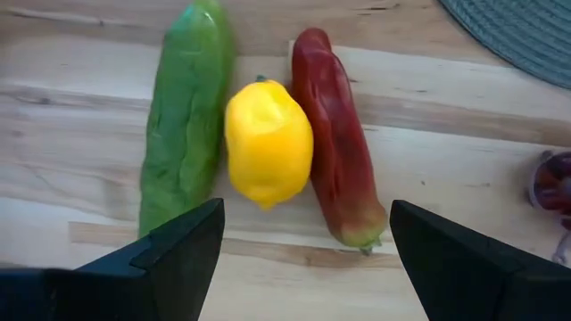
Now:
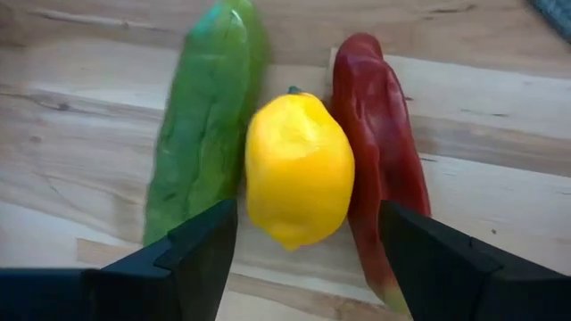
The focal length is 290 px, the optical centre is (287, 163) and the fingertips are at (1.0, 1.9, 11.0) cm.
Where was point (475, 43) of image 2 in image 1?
[401, 34]
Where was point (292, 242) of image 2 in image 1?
[266, 202]
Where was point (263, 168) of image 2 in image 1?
[240, 143]
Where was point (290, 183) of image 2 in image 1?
[263, 152]
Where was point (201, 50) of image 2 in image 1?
[181, 47]
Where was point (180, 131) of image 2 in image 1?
[167, 117]
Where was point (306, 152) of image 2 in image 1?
[274, 128]
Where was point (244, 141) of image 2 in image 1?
[223, 123]
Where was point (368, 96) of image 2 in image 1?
[320, 81]
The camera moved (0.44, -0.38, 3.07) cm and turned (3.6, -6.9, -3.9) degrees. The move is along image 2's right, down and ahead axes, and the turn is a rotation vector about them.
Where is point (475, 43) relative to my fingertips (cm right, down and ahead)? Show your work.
In image 1: (401, 34)
Lens distortion: small
With the camera's turn undone = (401, 34) rotated by (-3.6, 6.9, 3.9) degrees = (448, 58)
Shift in x = 448 - 475 = -27 px
Pixels from centre = 448 - 287 = 161 px
Depth = (focal length * move right - pixels from centre * move ahead) / shift = (290 * 0.44 - 161 * 3.07) / (-27) = (127.6 - 494.27) / (-27) = -366.67 / (-27) = 13.6 cm
Right of the camera = (x - centre x) * depth / focal length = (475 - 287) * 13.6 / 290 = 8.8 cm
Down from the camera = (y - centre y) * depth / focal length = (43 - 163) * 13.6 / 290 = -5.6 cm
Offset = (right, down, depth) - fingertips = (8.8, -5.6, 13.6) - (1.0, 1.9, 11.0) = (7.8, -7.5, 2.6) cm
Between the fingers? no
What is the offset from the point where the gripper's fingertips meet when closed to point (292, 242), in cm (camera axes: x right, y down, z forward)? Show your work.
In image 1: (266, 202)
Lens distortion: small
With the camera's turn undone = (266, 202) rotated by (-3.6, 6.9, 3.9) degrees = (298, 220)
Shift in y = 220 - 242 = -22 px
Pixels from centre = 220 - 163 = 57 px
Depth = (focal length * move down - pixels from centre * move ahead) / shift = (290 * (-0.38) - 57 * 3.07) / (-22) = (-110.2 - 174.99) / (-22) = -285.19 / (-22) = 13.0 cm
Right of the camera = (x - centre x) * depth / focal length = (292 - 287) * 13.0 / 290 = 0.2 cm
Down from the camera = (y - centre y) * depth / focal length = (242 - 163) * 13.0 / 290 = 3.5 cm
Offset = (right, down, depth) - fingertips = (0.2, 3.5, 13.0) - (1.0, 1.9, 11.0) = (-0.8, 1.6, 2.0) cm
Between the fingers? no
